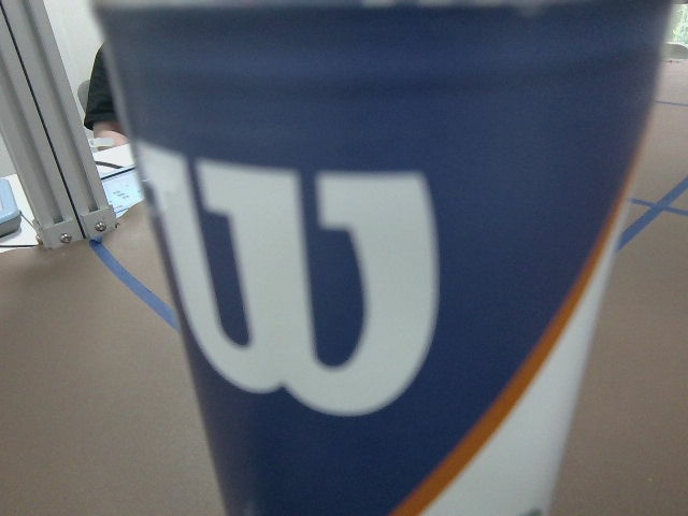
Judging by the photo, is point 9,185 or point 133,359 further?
point 9,185

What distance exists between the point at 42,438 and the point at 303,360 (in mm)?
217

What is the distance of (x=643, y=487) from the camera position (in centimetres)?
22.4

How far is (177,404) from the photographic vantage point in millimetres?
290

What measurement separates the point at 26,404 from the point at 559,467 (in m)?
0.299

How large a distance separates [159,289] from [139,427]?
0.472 feet

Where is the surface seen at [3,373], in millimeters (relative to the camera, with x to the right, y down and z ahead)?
(-222, 74, 325)

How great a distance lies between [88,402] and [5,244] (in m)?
0.278

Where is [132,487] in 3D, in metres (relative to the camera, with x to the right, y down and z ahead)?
(-0.103, 0.111, 0.244)

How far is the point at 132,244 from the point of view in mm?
470

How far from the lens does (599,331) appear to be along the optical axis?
1.043 ft

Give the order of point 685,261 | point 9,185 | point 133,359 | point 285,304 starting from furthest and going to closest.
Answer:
point 9,185 → point 685,261 → point 133,359 → point 285,304

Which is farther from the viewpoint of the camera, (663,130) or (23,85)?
(663,130)

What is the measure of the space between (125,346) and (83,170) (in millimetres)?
209

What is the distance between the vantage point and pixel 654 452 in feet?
0.786

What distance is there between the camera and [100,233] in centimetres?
48.7

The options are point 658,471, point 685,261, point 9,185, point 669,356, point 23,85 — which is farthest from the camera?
point 9,185

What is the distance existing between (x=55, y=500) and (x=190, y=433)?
68mm

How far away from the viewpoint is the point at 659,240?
0.412m

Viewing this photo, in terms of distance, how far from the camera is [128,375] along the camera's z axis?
315mm

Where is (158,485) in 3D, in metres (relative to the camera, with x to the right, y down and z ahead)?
(-0.091, 0.110, 0.244)

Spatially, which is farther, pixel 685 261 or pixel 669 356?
pixel 685 261

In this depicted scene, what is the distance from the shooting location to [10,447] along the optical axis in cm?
27.0
